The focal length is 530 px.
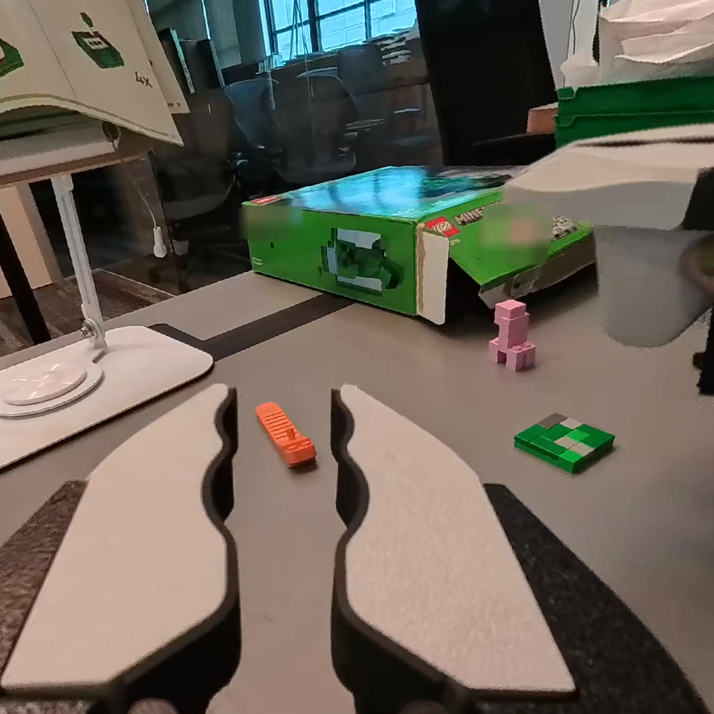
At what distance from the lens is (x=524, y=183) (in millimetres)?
188

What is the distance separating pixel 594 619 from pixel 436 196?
1.471 ft

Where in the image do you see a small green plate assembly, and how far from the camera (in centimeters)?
[564,440], 27.2 centimeters

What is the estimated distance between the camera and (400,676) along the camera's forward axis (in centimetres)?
6.4

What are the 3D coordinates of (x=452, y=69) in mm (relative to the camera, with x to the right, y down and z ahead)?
(199, -650, 1379)

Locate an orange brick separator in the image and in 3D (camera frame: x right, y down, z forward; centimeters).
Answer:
[285, 433], at (-4.3, 4.6, 29.6)

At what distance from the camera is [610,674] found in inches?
2.53

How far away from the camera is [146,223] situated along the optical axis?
3.521 metres

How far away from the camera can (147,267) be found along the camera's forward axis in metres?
3.443

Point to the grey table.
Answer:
(676, 652)

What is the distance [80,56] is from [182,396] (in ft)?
0.731

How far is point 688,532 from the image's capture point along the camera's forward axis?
0.729ft

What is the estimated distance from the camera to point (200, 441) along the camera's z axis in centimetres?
9.9

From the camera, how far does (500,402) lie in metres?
0.321

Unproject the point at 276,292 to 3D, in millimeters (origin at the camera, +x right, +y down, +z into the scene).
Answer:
(-90, -63, 558)
